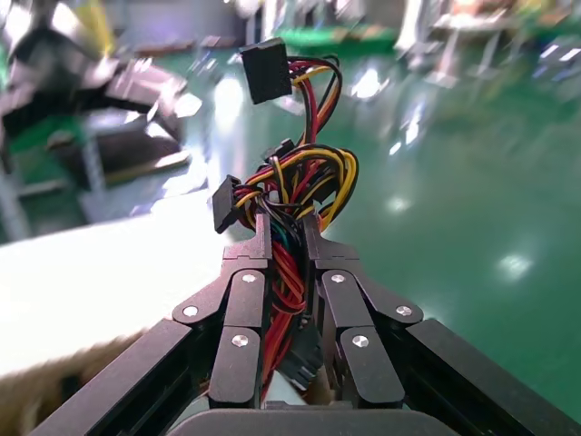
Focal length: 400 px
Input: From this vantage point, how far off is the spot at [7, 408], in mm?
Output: 365 millimetres
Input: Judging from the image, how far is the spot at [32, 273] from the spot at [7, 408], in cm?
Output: 61.9 centimetres
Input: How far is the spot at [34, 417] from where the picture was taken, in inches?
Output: 14.5 inches
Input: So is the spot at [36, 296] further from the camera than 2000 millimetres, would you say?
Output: no
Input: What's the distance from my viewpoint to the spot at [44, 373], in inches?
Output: 14.8 inches
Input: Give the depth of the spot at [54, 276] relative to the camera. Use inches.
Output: 35.0 inches
